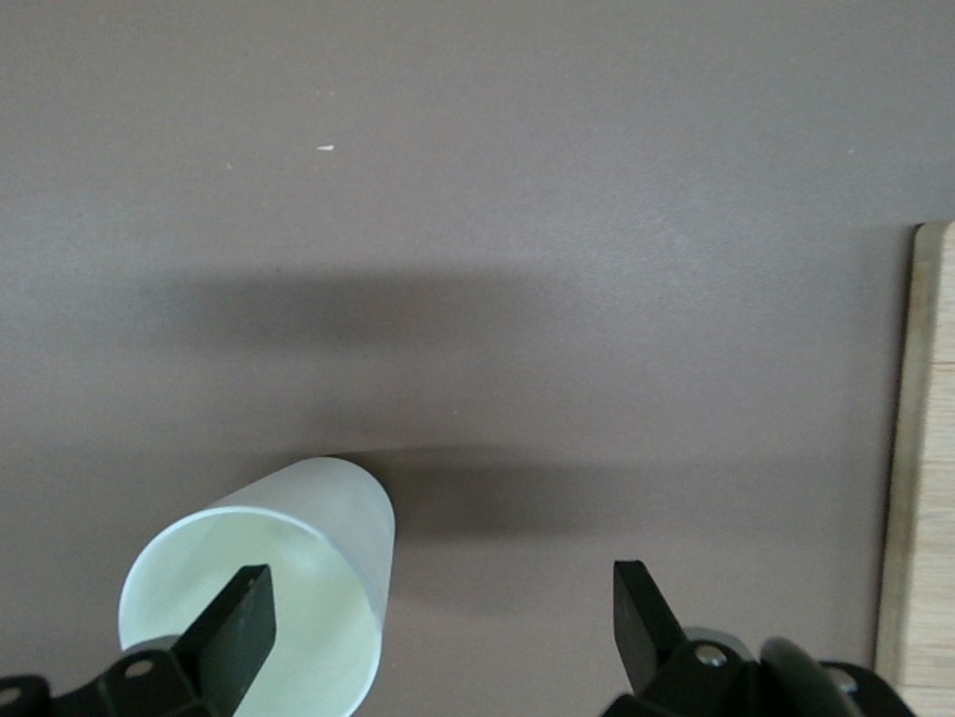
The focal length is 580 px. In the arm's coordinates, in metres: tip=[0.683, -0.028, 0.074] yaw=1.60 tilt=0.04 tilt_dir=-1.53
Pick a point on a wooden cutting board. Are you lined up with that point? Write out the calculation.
Wooden cutting board: pixel (934, 447)
Going straight down, the gripper lands at: (461, 484)
Offset right in the image ~ 0.181 m
Offset up in the image ~ 0.018 m
Image right, in the arm's axes = (cos(yaw), sin(yaw)) = (cos(1.60), sin(1.60)) = (-0.029, 1.000)
Image up, in the arm's axes = (-sin(yaw), cos(yaw)) = (-1.000, -0.029)
Move = offset right * image right + offset up * image up = 0.181 * (-0.029, 1.000) + 0.018 * (-1.000, -0.029) = (-0.023, 0.180) m
Goal = tip + move = (0.683, -0.028) + (-0.023, 0.180) = (0.660, 0.152) m
Length of the move = sqrt((-0.023)**2 + 0.180**2) = 0.181 m
Lined up (within 0.02 m)? 0.181 >= 0.02, so no
